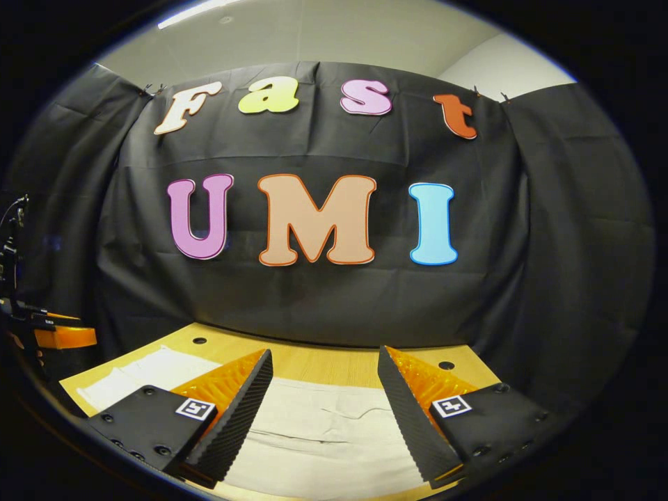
Operator: Compute the depth of the spot at pixel 191,401 in camera coordinates.
(A) 6.0 centimeters
(B) 12.8 centimeters
Robot: (A) 6.0 centimeters
Operator: Distance of the spot at pixel 208,283 relative to the spot at pixel 191,401?
(A) 136.5 centimeters
(B) 68.7 centimeters
(C) 271.0 centimeters
Robot: (B) 68.7 centimeters
Operator: Tell me how much more distant the spot at pixel 208,283 is than the spot at pixel 450,399.
(A) 58.3 centimeters
(B) 91.3 centimeters
(C) 37.2 centimeters
Robot: (A) 58.3 centimeters
Operator: Find the distance between the spot at pixel 378,108 and the camera.
(A) 71.3 centimeters
(B) 34.1 centimeters
(C) 7.8 centimeters
(D) 16.3 centimeters
Robot: (A) 71.3 centimeters
Operator: What distance separates the spot at pixel 404,249 from the camera?
(A) 33.2 centimeters
(B) 134.5 centimeters
(C) 66.8 centimeters
Robot: (C) 66.8 centimeters
Operator: Find the distance between the spot at pixel 337,334 and the camera.
(A) 344.8 centimeters
(B) 67.8 centimeters
(C) 116.6 centimeters
(D) 200.5 centimeters
Robot: (B) 67.8 centimeters
Operator: How much distance separates the camera from the spot at pixel 239,281?
(A) 125.6 centimeters
(B) 34.1 centimeters
(C) 65.5 centimeters
Robot: (C) 65.5 centimeters
